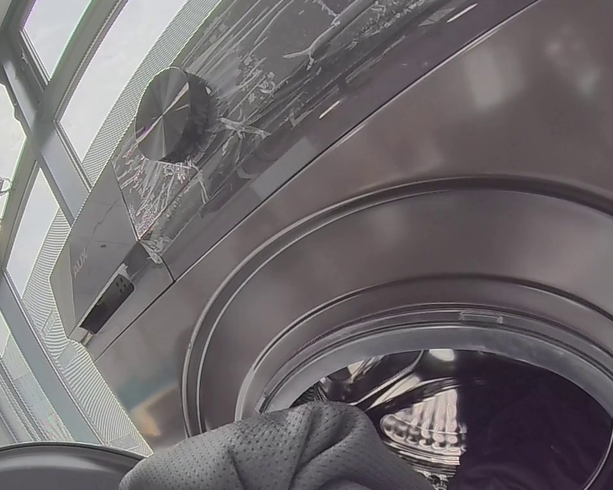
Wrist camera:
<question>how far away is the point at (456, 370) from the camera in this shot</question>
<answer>45.5 cm</answer>
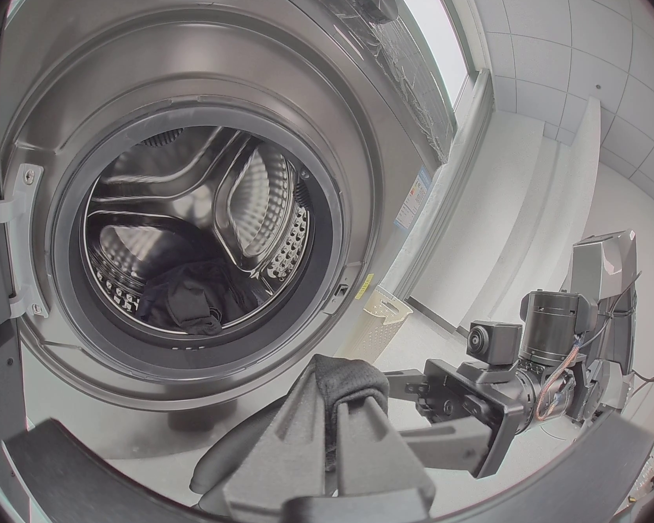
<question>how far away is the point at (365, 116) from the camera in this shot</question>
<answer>19.1 cm</answer>
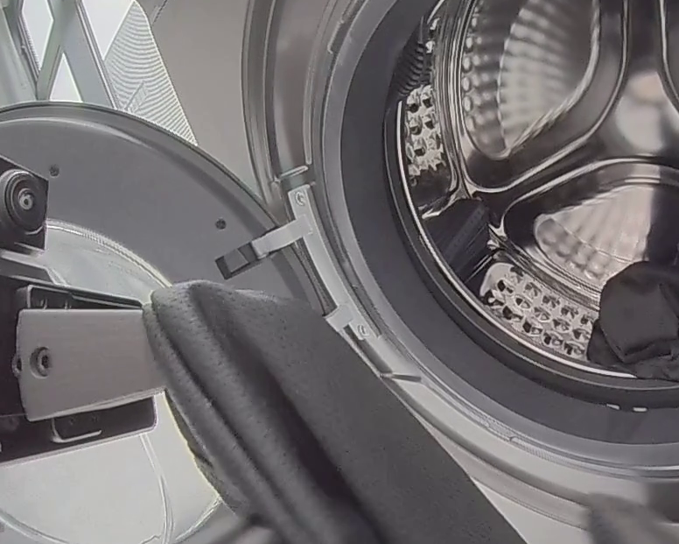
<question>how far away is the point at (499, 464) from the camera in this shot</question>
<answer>32.7 cm</answer>
